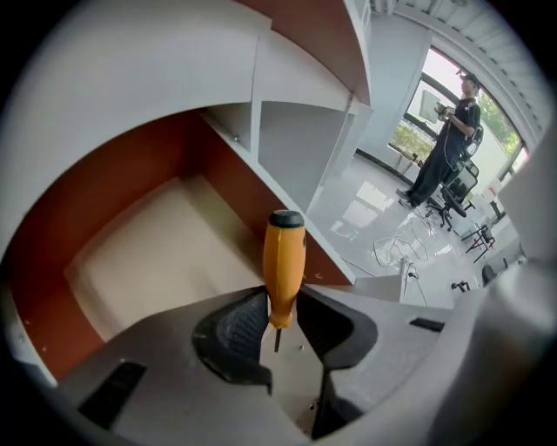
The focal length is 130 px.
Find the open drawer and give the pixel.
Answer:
(157,253)

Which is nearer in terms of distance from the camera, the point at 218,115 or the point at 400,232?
the point at 218,115

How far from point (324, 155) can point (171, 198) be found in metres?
0.63

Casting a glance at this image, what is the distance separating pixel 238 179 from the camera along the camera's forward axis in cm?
14.5

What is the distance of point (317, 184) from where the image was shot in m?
0.71

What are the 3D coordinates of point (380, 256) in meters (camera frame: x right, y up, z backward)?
(0.749, -0.264, -0.827)

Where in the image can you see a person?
(446, 140)

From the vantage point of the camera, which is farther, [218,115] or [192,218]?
[192,218]

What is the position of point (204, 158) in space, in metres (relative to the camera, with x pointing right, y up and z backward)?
(-0.107, 0.088, -0.158)

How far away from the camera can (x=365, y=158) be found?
2.23 m

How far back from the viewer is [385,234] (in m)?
0.98

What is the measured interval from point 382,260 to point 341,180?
3.146ft

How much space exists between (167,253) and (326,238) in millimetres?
853

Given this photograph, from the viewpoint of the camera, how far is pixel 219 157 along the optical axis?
139 mm

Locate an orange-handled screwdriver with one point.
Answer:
(285,266)

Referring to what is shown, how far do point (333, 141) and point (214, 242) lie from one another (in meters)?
0.61

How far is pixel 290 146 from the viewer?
65.4cm

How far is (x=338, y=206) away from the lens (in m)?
1.09

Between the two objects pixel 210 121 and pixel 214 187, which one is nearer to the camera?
pixel 210 121

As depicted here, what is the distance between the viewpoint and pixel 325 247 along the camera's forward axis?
0.424 feet
